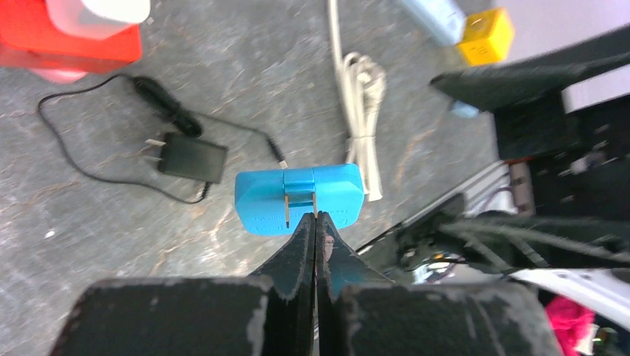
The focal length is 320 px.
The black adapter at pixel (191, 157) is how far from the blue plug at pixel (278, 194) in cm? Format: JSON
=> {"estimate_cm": 13.9}
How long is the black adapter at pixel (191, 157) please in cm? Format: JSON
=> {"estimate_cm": 5.0}
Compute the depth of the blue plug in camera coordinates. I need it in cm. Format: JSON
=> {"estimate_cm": 15.7}
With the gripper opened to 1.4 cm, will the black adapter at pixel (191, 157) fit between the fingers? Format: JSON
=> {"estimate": false}
